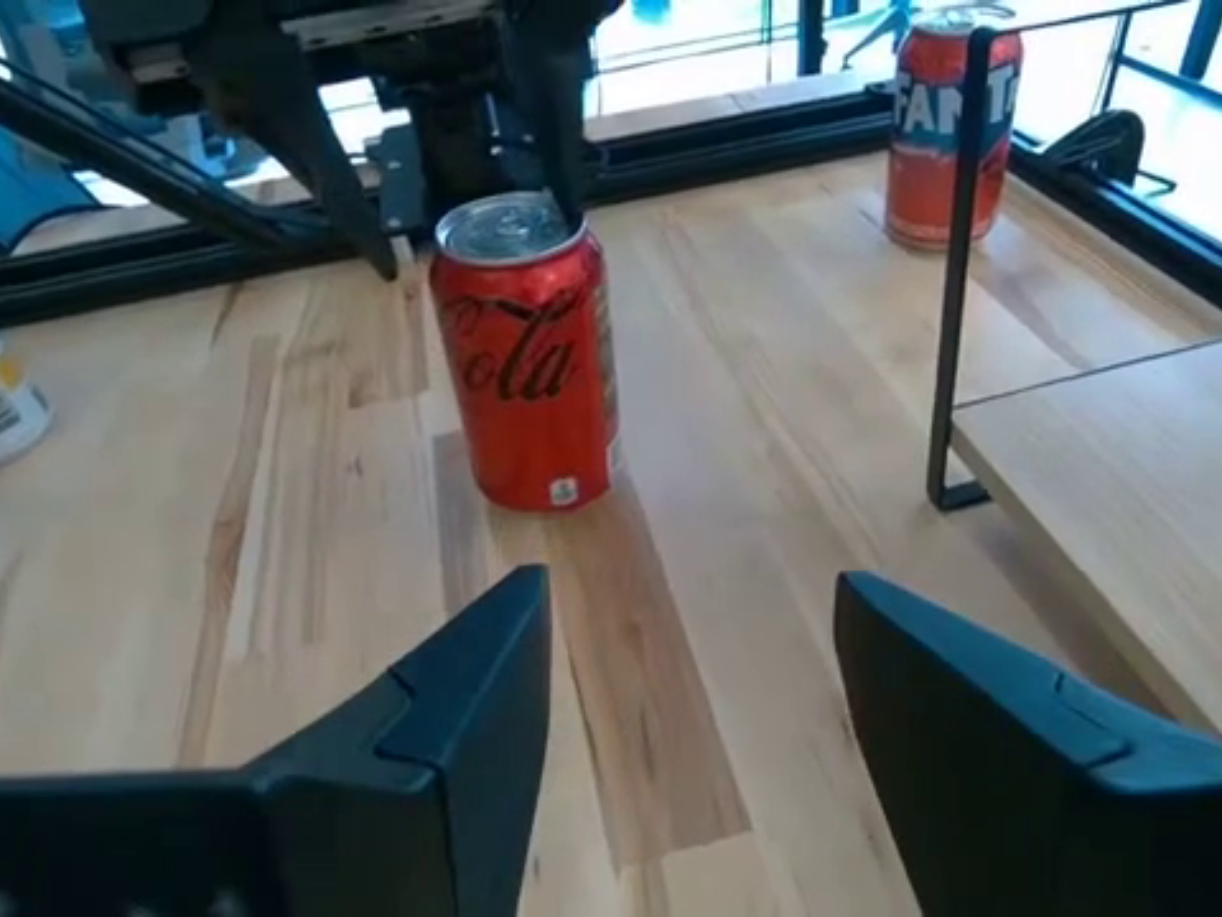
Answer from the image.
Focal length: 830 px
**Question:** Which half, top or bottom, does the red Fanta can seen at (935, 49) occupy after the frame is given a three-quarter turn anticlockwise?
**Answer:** Bottom

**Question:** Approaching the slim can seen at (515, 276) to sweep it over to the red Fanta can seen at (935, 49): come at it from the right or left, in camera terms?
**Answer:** Left

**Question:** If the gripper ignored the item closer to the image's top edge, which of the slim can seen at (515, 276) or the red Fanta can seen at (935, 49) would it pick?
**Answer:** The slim can

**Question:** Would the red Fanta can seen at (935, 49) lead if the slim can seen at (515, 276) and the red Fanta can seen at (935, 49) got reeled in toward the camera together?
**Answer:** No

